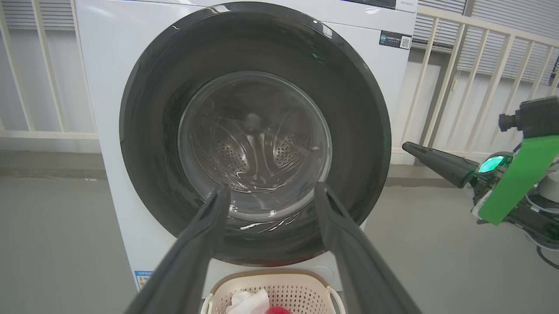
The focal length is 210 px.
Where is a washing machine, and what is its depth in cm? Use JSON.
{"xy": [245, 88], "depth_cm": 41.2}
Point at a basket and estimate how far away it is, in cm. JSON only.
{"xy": [299, 291], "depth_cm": 55.4}
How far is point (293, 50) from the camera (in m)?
0.354
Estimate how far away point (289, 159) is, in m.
0.491
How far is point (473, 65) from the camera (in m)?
1.388
